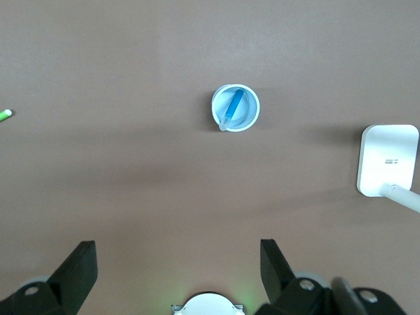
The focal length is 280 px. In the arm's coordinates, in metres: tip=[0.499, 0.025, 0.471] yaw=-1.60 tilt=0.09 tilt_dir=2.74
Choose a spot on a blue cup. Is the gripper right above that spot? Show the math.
Blue cup: at (236, 108)
Spot straight below the gripper: (196, 127)
Offset right in the image ≈ 0.080 m
Offset up in the image ≈ 0.046 m
Image right, in the arm's axes = (cos(yaw), sin(yaw)) = (cos(-1.60), sin(-1.60)) = (-0.029, -1.000)
Image up, in the arm's axes = (-sin(yaw), cos(yaw)) = (1.000, -0.029)
Move = offset right * image right + offset up * image up = 0.080 * (-0.029, -1.000) + 0.046 * (1.000, -0.029) = (0.044, -0.081) m
Goal = tip + move = (0.499, 0.025) + (0.044, -0.081) = (0.543, -0.056) m
Distance to move = sqrt(0.044^2 + (-0.081)^2) = 0.092 m
Lined up (within 0.02 m)? 0.092 >= 0.02, so no
